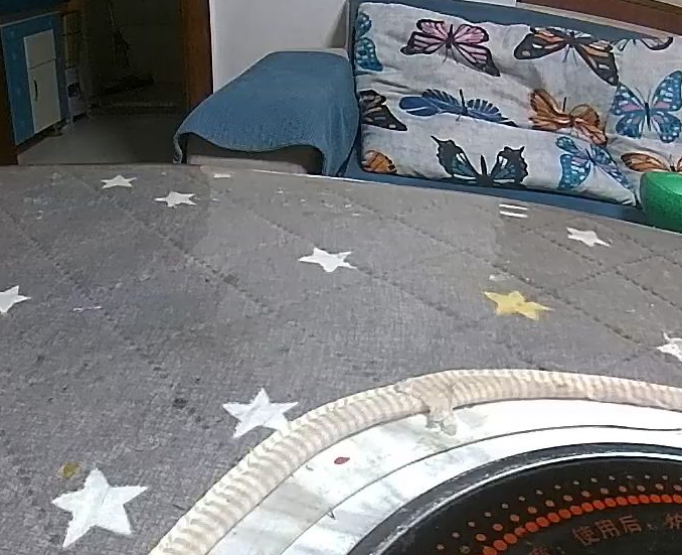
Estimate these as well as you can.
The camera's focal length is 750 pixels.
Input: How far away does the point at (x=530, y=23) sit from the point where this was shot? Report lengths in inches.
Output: 62.1
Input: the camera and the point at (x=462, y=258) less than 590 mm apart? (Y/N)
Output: Y
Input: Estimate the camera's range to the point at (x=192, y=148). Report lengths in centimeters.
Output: 109.1
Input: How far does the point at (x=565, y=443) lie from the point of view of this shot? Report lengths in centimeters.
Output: 24.6
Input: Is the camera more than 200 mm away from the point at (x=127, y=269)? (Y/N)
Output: Y
